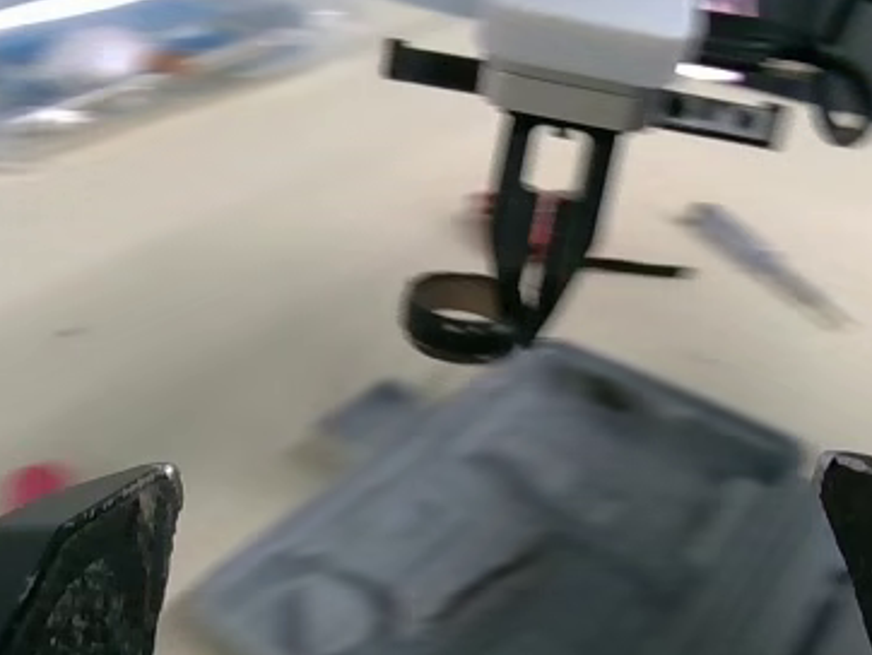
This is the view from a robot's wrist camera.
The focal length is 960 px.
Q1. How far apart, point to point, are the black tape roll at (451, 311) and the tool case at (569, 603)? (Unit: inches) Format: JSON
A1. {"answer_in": 4}

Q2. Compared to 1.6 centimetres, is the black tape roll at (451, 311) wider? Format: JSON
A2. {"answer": true}

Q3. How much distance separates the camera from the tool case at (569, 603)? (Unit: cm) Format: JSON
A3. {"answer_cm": 28}

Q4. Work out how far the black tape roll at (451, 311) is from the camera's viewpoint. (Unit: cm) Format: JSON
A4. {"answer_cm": 32}

